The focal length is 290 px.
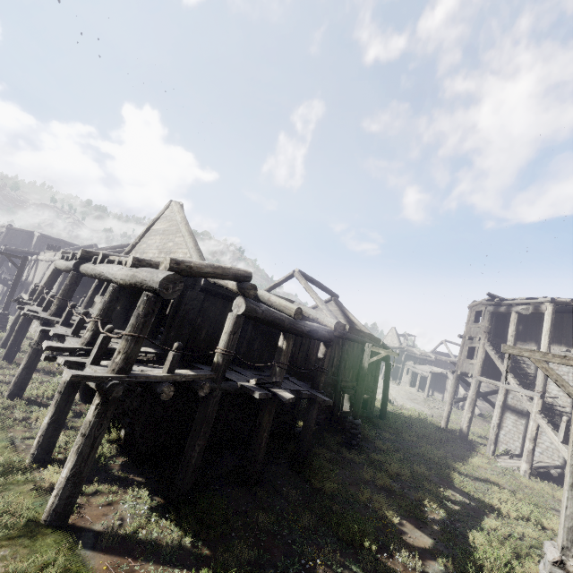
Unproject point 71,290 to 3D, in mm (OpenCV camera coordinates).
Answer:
(-7891, 148, 10500)

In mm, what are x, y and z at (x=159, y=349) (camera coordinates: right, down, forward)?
(-4018, 2002, 9086)

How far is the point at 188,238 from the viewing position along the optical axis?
11.0 m

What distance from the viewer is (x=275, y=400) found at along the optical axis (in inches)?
349

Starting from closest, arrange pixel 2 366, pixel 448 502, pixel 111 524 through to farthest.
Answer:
pixel 111 524
pixel 448 502
pixel 2 366

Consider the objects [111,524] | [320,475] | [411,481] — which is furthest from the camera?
[411,481]

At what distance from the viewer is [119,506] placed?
6203mm

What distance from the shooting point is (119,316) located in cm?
1156

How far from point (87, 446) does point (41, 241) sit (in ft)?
124

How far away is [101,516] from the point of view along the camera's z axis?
5.82 m

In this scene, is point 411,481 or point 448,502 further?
point 411,481

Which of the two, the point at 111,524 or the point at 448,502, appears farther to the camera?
the point at 448,502

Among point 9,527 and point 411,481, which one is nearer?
point 9,527

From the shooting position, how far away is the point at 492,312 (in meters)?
20.6

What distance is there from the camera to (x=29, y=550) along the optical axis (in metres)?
4.48

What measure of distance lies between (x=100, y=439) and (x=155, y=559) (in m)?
2.35

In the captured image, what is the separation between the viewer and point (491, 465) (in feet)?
52.3

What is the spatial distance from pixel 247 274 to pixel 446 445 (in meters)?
17.5

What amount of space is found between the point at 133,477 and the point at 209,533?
2700 mm

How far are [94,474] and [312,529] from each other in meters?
5.45

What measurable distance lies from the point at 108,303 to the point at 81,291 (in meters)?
16.1

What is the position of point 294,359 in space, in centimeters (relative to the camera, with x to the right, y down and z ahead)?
(34, 328, 1286)

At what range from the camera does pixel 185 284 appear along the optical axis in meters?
9.73
